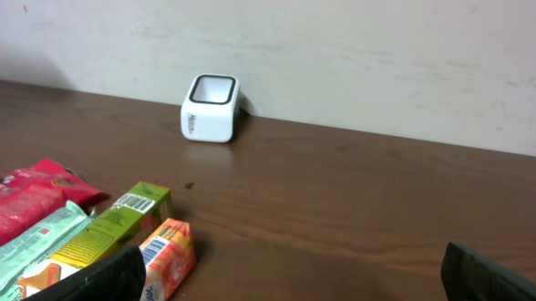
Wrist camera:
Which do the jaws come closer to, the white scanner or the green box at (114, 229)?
The green box.
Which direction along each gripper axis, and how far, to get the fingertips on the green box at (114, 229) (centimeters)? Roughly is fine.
15 cm left; 8 cm down; 13 cm forward.
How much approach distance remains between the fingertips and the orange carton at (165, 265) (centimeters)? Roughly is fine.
11 cm.
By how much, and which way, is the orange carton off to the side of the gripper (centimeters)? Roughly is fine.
10 cm left.
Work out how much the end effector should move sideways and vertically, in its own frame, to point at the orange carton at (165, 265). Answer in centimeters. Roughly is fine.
10 cm left; 10 cm down.
